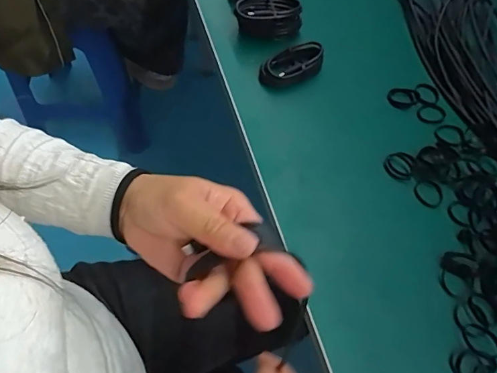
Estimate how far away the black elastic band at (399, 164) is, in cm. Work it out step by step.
Edges: (383, 166), (414, 166)
True size ≈ 3.0 cm
Apparent size = 414 - 383 = 31 px
Focal length ≈ 400 px
Depth = focal length · true size / apparent size = 400 · 3.0 / 31 = 38.7 cm
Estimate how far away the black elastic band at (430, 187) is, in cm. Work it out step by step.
Edges: (414, 194), (443, 194)
True size ≈ 2.7 cm
Apparent size = 443 - 414 = 29 px
Depth = focal length · true size / apparent size = 400 · 2.7 / 29 = 37.2 cm
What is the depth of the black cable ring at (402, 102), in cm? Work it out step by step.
Edges: (386, 98), (419, 99)
True size ≈ 3.6 cm
Apparent size = √((419 - 386)² + (99 - 98)²) = 33 px
Depth = focal length · true size / apparent size = 400 · 3.6 / 33 = 43.6 cm
